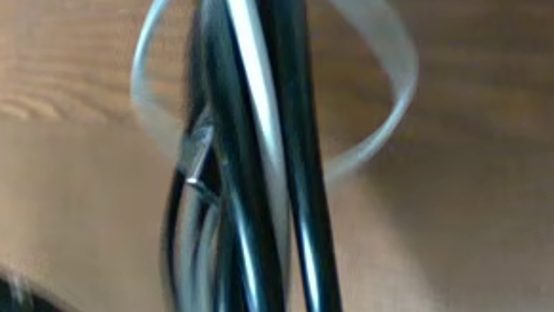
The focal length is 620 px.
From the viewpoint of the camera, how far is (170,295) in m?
0.367

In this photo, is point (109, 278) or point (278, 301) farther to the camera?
point (109, 278)

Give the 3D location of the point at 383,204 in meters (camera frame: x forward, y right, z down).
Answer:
(0.270, 0.046, 0.022)

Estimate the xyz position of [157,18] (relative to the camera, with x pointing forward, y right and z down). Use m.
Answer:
(0.406, -0.078, -0.088)

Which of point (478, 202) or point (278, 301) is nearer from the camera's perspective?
point (278, 301)

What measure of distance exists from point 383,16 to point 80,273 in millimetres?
290

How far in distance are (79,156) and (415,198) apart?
11.36 inches

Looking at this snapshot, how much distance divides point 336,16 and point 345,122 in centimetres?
5.2

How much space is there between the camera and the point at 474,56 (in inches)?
9.85

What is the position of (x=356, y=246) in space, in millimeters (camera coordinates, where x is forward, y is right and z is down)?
(277, 35, 41)

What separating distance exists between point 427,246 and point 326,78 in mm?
95

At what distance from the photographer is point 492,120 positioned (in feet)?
0.795

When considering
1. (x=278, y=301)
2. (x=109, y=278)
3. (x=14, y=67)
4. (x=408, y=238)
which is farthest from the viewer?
(x=14, y=67)

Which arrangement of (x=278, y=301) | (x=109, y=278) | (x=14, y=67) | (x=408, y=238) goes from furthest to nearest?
(x=14, y=67) > (x=109, y=278) > (x=408, y=238) > (x=278, y=301)

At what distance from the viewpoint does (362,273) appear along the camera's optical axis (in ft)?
0.897

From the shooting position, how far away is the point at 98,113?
0.446m

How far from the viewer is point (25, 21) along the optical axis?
549mm

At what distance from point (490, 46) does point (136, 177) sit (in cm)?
24.1

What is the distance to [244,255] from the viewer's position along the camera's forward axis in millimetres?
100

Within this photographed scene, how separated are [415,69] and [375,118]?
0.088ft

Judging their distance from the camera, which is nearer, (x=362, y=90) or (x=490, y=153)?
(x=490, y=153)

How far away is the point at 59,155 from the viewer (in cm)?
48.4

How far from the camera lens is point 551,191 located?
22.4 centimetres
